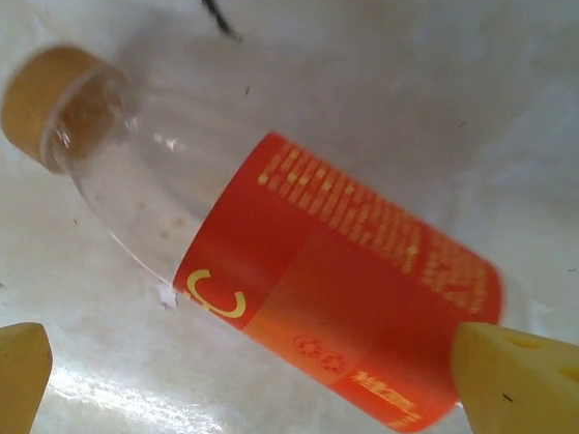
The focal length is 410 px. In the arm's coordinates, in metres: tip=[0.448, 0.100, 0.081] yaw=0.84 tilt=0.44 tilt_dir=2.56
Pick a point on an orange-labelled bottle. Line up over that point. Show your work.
Orange-labelled bottle: at (330, 279)
Where the gripper would land: (253, 326)
Gap right in the picture ≈ 0.019 m
Gap up in the picture ≈ 0.013 m
Picture right, in the arm's axes = (cos(yaw), sin(yaw)) = (cos(0.84), sin(0.84)) = (0.667, 0.745)
Picture up, in the arm's axes = (-sin(yaw), cos(yaw)) = (-0.745, 0.667)
Move = gap right * picture right + gap up * picture up = 0.019 * (0.667, 0.745) + 0.013 * (-0.745, 0.667) = (0.003, 0.023) m
New position = tip + move = (0.448, 0.100) + (0.003, 0.023) = (0.451, 0.123) m
Distance to move = sqrt(0.003^2 + 0.023^2) = 0.023 m
Already lined up (within 0.02 m)? 0.023 >= 0.02, so no
